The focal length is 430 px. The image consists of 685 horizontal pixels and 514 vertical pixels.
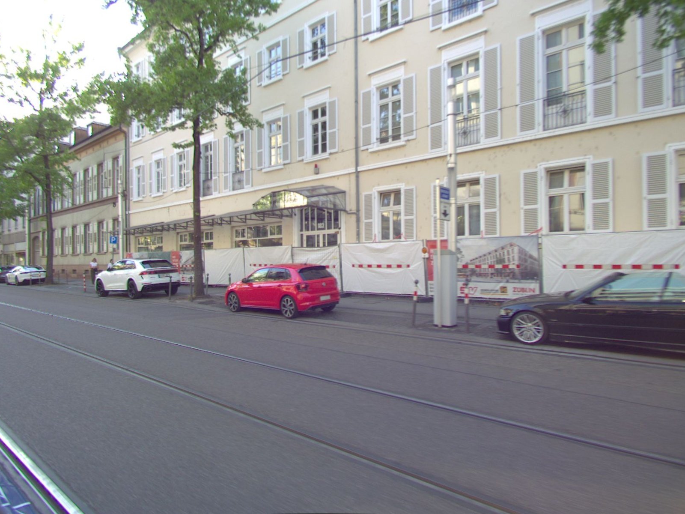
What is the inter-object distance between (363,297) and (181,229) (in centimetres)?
1215

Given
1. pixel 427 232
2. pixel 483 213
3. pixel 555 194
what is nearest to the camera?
pixel 555 194

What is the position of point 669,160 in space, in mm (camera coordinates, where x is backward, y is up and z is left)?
(-10757, 2294, -7976)

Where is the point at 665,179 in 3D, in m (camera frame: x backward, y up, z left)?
(-10.82, 1.84, -7.91)

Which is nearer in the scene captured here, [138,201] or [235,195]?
[235,195]

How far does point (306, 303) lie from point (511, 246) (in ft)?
19.8

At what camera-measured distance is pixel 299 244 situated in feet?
62.8

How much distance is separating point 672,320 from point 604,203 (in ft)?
19.4

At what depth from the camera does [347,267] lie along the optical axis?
630 inches

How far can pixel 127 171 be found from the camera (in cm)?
2994

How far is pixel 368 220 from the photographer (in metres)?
16.5

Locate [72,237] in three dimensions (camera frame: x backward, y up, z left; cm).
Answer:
(-3711, 173, 2408)

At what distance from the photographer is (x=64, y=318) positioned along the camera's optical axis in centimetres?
1200

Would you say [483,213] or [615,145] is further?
[483,213]

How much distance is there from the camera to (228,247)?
72.7 ft

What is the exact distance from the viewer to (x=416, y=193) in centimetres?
1518

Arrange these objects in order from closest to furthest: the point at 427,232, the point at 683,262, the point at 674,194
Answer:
1. the point at 683,262
2. the point at 674,194
3. the point at 427,232

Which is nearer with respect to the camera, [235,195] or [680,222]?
[680,222]

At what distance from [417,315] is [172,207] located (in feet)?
63.4

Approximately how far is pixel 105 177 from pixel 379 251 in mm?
26710

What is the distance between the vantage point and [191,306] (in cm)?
1499

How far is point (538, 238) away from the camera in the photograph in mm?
11823

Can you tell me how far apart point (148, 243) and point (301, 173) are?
16826mm
